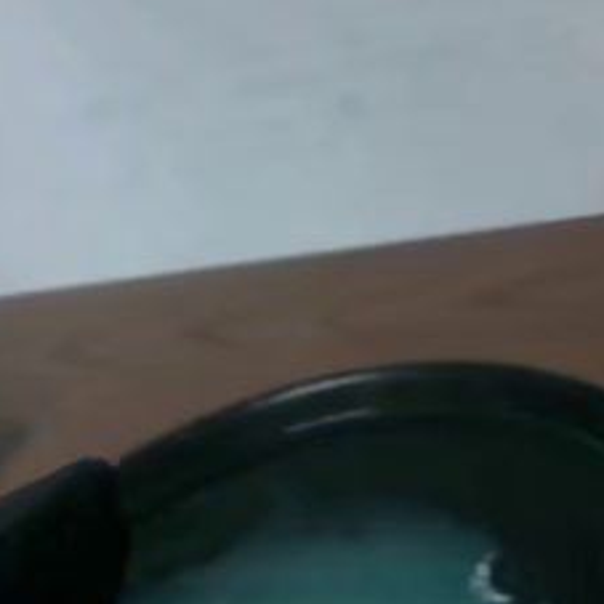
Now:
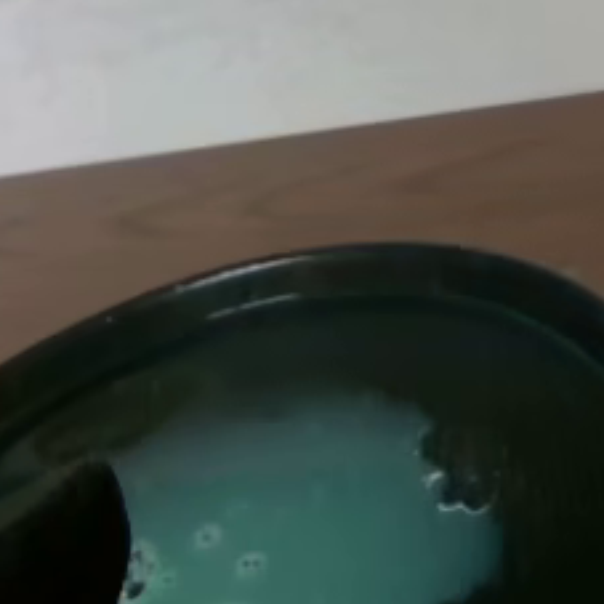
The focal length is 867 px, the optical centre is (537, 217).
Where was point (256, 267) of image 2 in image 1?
[331, 383]
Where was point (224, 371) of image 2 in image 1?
[300, 487]
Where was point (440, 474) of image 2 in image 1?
[509, 601]
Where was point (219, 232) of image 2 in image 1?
[294, 345]
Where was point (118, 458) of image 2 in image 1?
[199, 575]
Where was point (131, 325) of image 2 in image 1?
[212, 440]
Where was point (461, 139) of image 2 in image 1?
[526, 254]
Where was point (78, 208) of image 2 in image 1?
[161, 318]
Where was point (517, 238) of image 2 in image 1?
[582, 356]
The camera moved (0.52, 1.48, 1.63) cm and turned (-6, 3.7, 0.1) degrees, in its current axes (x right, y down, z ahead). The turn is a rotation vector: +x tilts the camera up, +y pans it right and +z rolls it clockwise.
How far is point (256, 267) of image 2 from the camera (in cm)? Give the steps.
Same point in image 1: (331, 383)
Lens distortion: small
Corrected for the turn = (331, 383) rotated by (6, -3.7, -0.1) degrees = (274, 293)
Parallax in y = 293 - 267 = 26 px
Pixels from centre = 293 - 217 = 76 px
Depth = (focal length × move down - pixels from centre × move ahead) / parallax = (867 × 1.48 - 76 × 1.63) / 26 = (1283.16 - 123.88) / 26 = 1159.28 / 26 = 44.6 cm
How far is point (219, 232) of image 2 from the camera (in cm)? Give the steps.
Same point in image 1: (294, 345)
Lens distortion: small
Corrected for the turn = (294, 345) rotated by (6, -3.7, -0.1) degrees = (235, 255)
Parallax in y = 255 - 232 = 23 px
Pixels from centre = 255 - 217 = 38 px
Depth = (focal length × move down - pixels from centre × move ahead) / parallax = (867 × 1.48 - 38 × 1.63) / 23 = (1283.16 - 61.94) / 23 = 1221.22 / 23 = 53.1 cm
